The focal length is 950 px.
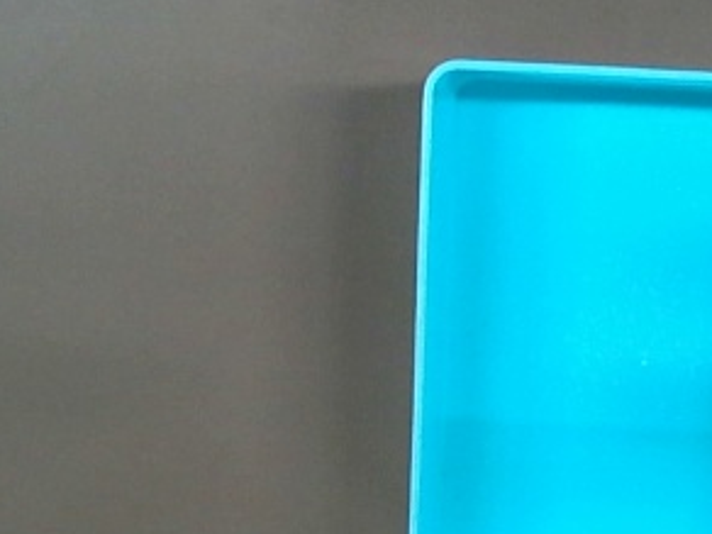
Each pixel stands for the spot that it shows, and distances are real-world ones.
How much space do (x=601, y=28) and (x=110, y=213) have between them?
277mm

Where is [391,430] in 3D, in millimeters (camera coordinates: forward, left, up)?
(528, -21, -90)

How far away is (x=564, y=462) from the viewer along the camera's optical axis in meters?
0.522

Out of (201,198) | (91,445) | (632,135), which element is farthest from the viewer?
(91,445)

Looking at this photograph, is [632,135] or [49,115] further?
[49,115]

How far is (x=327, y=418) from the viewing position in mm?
532

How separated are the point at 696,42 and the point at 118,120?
304 millimetres

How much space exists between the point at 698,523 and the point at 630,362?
0.103 m

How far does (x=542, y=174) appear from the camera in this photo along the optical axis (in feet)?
1.614

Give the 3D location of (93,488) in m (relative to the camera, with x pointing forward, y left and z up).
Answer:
(0.561, 0.145, -0.124)

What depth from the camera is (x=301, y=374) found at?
0.529 meters

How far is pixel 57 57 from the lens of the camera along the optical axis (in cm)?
51.2

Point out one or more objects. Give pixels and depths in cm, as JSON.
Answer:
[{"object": "bin", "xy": [427, 374], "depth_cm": 43.9}]

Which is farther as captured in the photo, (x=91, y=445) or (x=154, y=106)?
(x=91, y=445)

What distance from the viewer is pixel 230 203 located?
0.515 m

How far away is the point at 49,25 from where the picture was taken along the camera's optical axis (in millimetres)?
509

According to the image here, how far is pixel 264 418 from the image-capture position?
53.7cm

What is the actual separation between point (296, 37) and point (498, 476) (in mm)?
263
